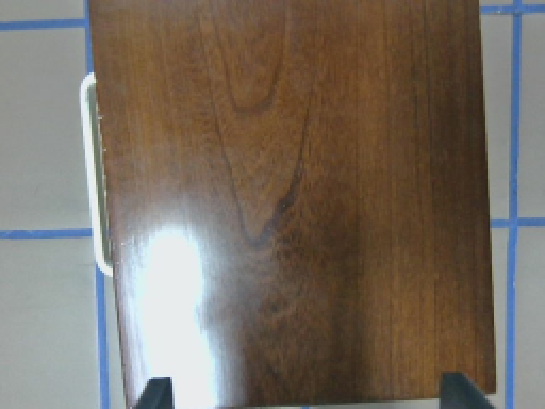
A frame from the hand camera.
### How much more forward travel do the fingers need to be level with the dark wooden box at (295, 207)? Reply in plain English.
Something like 14.4 cm.

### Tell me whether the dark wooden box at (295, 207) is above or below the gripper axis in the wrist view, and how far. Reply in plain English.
Go 5.5 cm up.

